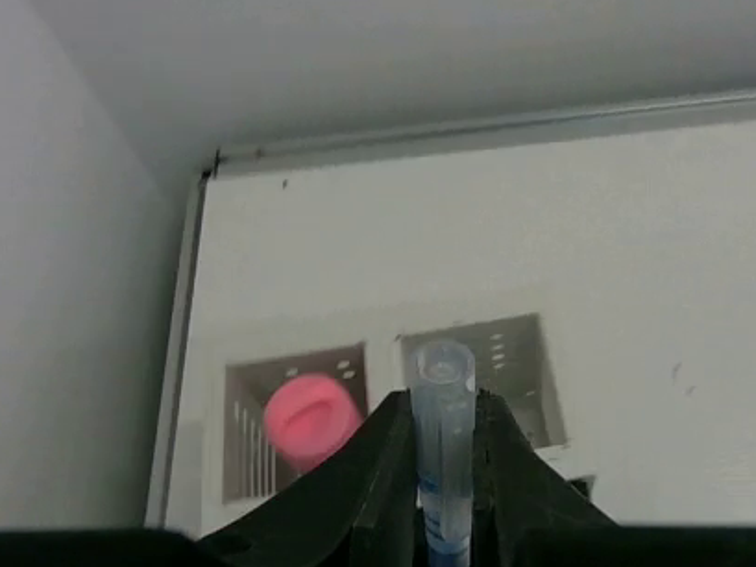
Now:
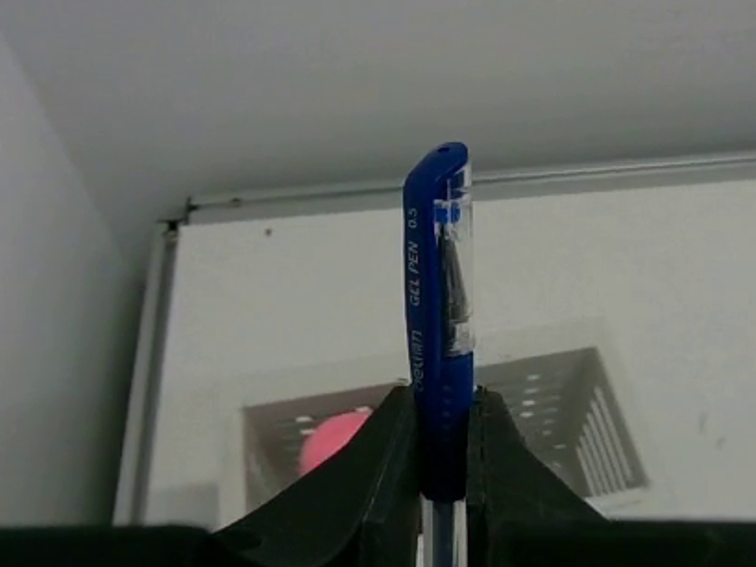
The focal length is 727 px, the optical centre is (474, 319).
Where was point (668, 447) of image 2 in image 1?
[638, 394]
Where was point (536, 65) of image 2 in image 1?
[537, 12]
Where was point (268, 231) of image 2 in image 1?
[285, 184]
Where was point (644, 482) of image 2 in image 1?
[564, 440]
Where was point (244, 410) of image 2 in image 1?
[228, 370]
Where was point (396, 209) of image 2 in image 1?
[404, 160]
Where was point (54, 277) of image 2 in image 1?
[100, 229]
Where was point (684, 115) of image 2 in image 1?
[696, 54]
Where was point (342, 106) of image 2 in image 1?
[351, 59]
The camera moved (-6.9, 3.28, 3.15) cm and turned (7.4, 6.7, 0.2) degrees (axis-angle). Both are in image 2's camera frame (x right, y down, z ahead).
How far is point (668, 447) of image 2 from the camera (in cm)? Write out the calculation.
Match in image 1: (638, 394)
Lens distortion: small
With the camera's turn undone = (638, 394) rotated by (-7.4, -6.7, -0.2) degrees = (553, 488)
Shift in x = 553 - 668 = -115 px
Pixels from centre = 553 - 474 = 79 px
Depth = (focal length * move right - pixels from centre * move ahead) / shift = (727 * (-6.9) - 79 * 3.15) / (-115) = (-5016.3 - 248.85) / (-115) = -5265.15 / (-115) = 45.8 cm
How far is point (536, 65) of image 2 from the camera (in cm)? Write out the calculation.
Match in image 1: (537, 12)
Lens distortion: small
With the camera's turn undone = (537, 12) rotated by (-7.4, -6.7, -0.2) degrees = (450, 118)
Shift in x = 450 - 536 = -86 px
Pixels from centre = 450 - 474 = -24 px
Depth = (focal length * move right - pixels from centre * move ahead) / shift = (727 * (-6.9) - (-24) * 3.15) / (-86) = (-5016.3 - (-75.6)) / (-86) = -4940.7 / (-86) = 57.4 cm
